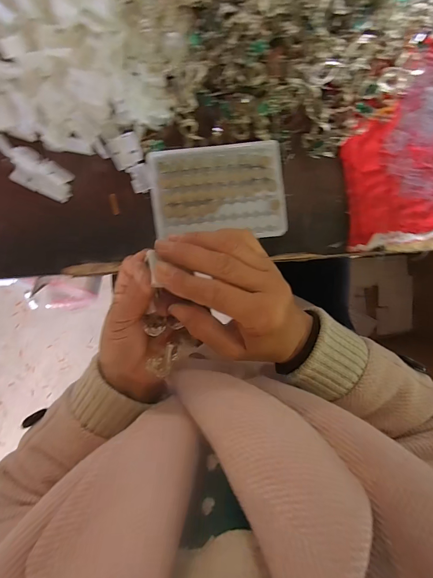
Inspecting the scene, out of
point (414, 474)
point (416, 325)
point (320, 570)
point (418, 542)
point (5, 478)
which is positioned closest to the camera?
point (320, 570)

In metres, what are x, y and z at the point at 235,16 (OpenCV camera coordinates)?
(0.016, -0.233, 0.268)

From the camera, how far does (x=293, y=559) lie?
148 millimetres

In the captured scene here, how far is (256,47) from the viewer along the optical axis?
0.274 meters

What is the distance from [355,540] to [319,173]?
317 mm

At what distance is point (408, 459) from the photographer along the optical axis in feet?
0.631

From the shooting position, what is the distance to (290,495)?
0.552ft

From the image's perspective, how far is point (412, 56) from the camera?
31.8 centimetres

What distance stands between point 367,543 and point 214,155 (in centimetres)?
31.4

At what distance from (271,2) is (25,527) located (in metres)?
0.409

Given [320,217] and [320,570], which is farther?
[320,217]

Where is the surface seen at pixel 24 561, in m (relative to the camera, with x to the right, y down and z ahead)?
(-0.113, 0.161, 0.184)

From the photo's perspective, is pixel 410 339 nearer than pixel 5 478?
No

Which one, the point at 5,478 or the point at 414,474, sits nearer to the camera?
the point at 414,474

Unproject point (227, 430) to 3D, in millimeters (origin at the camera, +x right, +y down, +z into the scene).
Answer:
(7, 95, 211)

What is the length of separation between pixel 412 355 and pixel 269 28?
1.083 meters

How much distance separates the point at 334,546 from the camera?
0.487 ft

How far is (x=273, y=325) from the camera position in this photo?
0.222 metres

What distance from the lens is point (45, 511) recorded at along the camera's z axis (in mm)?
206

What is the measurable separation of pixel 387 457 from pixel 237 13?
1.182ft

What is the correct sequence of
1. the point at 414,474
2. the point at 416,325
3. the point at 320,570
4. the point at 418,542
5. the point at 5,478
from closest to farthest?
the point at 320,570, the point at 418,542, the point at 414,474, the point at 5,478, the point at 416,325

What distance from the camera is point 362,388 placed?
0.914ft

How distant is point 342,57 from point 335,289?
0.311m
